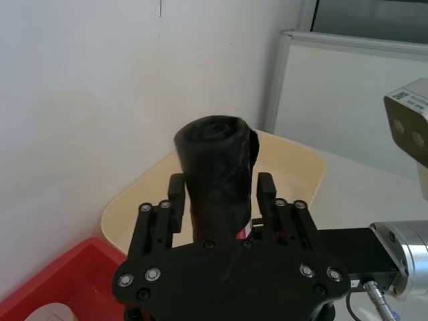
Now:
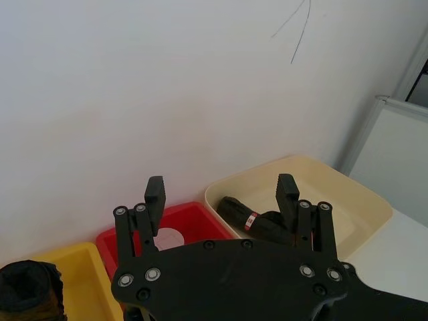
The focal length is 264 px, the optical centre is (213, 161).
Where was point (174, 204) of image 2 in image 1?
[63, 252]
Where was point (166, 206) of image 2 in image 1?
[48, 262]
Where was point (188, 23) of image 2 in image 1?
out of view
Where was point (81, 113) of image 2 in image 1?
out of view
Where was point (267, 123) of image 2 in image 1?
[160, 101]
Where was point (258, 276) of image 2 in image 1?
on the gripper
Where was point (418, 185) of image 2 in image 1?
[341, 118]
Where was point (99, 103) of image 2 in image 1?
out of view
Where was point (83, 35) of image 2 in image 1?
out of view
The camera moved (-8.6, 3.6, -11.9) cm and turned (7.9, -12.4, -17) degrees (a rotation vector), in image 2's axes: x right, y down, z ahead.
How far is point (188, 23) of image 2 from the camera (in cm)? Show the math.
Match in image 1: out of view, so can't triangulate
Estimated depth: about 32.7 cm
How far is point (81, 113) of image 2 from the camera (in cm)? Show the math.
Match in image 1: out of view, so can't triangulate
Estimated depth: about 29.1 cm
